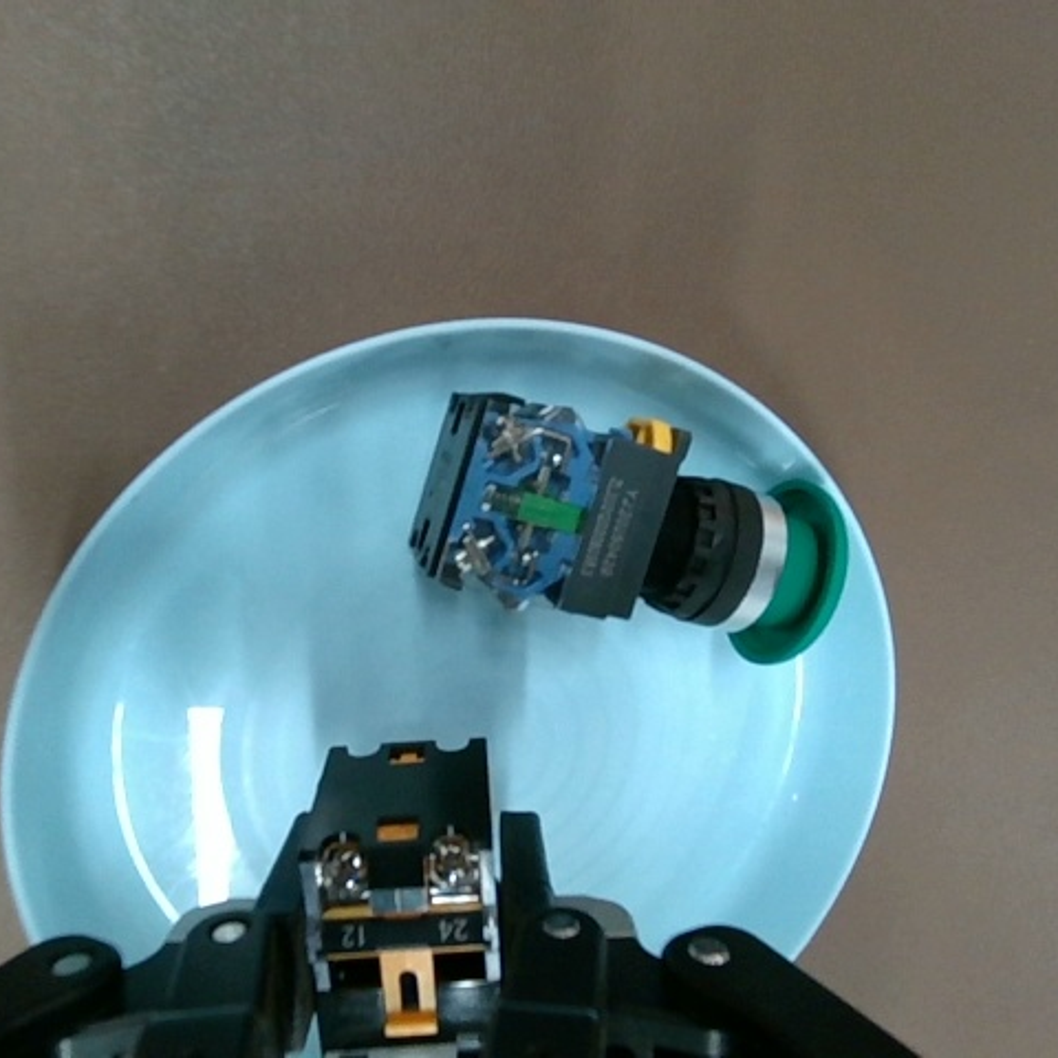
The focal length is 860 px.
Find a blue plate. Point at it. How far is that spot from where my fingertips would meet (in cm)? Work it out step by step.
Where the fingertips would meet: pixel (418, 861), depth ≈ 16.4 cm
Blue plate: pixel (247, 622), depth ≈ 17.2 cm
Forward = object depth − fingertip depth = 17.2 − 16.4 = 0.8 cm
Right of the fingertips ≈ -3.5 cm
Down from the fingertips ≈ -4.5 cm
Total distance = √(forward² + right² + down²) = √(0.8² + (-3.5)² + (-4.5)²) = 5.8 cm
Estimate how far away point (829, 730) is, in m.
0.202
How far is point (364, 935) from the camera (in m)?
0.123
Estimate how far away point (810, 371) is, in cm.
18.9
